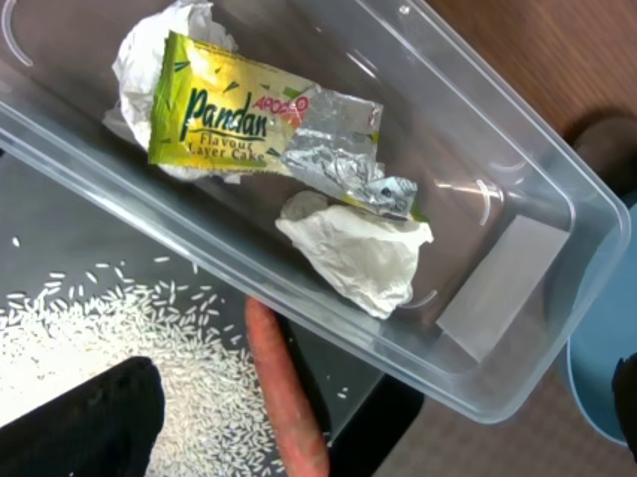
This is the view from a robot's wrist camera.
To list the yellow-green snack wrapper after the white tissue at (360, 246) when naming things across the image from one edge to the other, which edge, left or right, do you begin at?
[A] left [B] right
[B]

A caption banner slides in from one edge of the photo. From which edge, top or bottom, must it come to cover the yellow-green snack wrapper before the white tissue?
[A] top [B] bottom
[A]

A person facing toward the camera: which side of the white tissue is the yellow-green snack wrapper on for them, right or left?
[A] right [B] left
[A]

